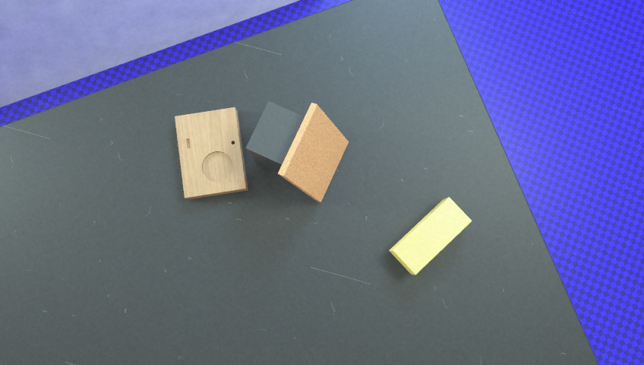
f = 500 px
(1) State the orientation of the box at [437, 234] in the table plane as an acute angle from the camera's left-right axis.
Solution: 43 degrees.
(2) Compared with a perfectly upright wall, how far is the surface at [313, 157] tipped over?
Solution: 23 degrees.
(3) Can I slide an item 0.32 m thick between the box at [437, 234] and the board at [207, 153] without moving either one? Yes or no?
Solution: No.
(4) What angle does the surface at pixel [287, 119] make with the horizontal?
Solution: 0 degrees.
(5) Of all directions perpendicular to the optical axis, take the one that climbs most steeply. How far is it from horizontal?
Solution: 8 degrees.
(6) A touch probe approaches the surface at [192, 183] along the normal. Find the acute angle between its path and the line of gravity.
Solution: 0 degrees.
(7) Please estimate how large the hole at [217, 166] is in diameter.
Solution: 0.04 m.
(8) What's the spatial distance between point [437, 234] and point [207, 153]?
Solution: 0.29 m.
